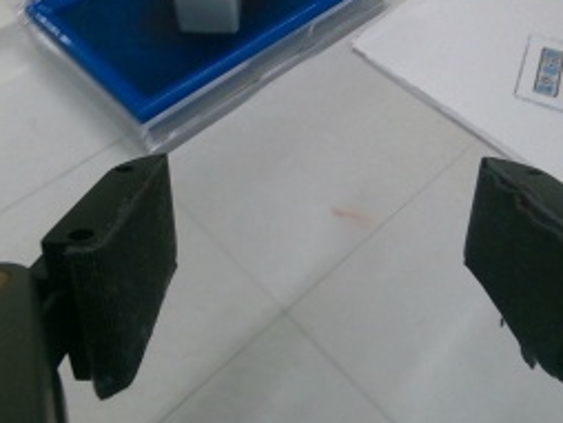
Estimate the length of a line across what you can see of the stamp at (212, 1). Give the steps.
Actual span: about 2.5 cm
Edges: (173, 1), (240, 1)
Span in the image = 240 - 173 = 67 px
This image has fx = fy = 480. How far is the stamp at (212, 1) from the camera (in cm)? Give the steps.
Distance = focal length * actual span / span in the image = 480 * 2.5 / 67 = 17.9 cm
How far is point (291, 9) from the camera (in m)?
0.200
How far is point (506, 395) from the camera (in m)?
0.138
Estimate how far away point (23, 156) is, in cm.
17.6
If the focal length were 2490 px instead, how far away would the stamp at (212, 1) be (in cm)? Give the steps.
Distance = focal length * actual span / span in the image = 2490 * 2.5 / 67 = 92.9 cm
